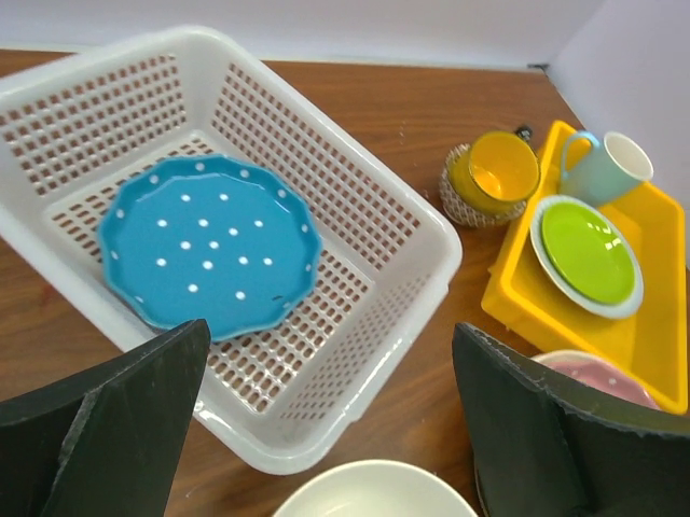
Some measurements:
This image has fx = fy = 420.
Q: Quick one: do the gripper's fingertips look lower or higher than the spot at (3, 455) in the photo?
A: higher
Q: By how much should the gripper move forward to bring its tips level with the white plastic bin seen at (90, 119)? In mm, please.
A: 255 millimetres
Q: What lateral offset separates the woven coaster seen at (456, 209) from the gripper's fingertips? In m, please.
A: 0.136 metres right
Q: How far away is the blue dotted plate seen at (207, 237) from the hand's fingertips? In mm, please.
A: 287 millimetres
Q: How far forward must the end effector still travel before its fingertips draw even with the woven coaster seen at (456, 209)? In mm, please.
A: 302 millimetres
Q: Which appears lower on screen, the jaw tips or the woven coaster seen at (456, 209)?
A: the jaw tips
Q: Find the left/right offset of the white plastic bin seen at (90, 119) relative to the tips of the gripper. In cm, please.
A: 21.8 centimetres left
